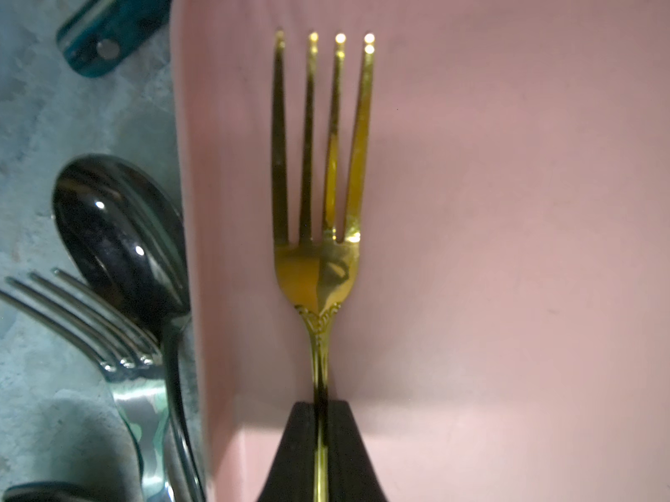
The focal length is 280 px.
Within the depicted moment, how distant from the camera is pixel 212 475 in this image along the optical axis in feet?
0.32

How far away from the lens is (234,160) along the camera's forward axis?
0.09 m

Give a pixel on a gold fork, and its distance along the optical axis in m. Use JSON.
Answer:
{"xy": [321, 269], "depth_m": 0.088}

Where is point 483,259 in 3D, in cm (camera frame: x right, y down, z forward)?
(4.6, 0.3, 9.0)

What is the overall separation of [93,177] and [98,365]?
2.59 inches

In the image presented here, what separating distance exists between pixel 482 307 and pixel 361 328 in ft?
0.12

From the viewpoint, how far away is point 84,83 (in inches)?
3.33

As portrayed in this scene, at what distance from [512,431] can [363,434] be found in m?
0.05

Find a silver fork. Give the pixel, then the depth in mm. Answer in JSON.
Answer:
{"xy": [97, 321], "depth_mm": 96}

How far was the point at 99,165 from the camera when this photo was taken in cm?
7.9

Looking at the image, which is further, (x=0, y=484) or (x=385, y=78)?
(x=0, y=484)

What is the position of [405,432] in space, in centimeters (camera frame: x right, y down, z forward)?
(2.5, 5.9, 9.9)

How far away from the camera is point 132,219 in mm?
81

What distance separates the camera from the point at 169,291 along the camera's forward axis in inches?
3.47

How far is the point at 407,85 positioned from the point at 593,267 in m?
0.08

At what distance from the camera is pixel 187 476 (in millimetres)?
104

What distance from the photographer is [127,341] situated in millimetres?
96
